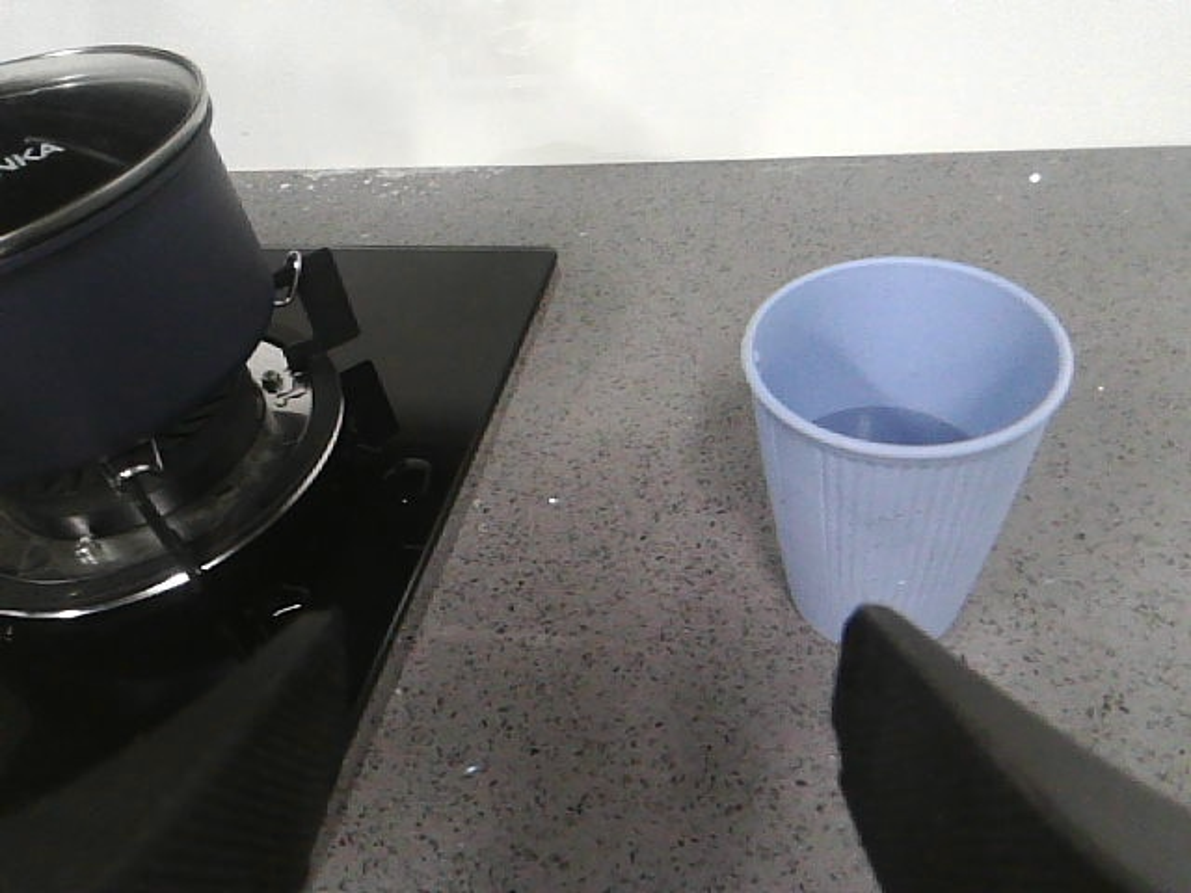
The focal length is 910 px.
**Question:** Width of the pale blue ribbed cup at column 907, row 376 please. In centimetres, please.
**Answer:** 7

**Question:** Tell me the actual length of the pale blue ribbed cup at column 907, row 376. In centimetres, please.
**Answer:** 11

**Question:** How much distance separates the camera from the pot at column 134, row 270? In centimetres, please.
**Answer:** 29

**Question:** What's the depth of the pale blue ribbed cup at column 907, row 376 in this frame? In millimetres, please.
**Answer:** 291

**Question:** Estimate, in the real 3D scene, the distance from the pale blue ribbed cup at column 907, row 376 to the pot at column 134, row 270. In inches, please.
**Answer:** 10

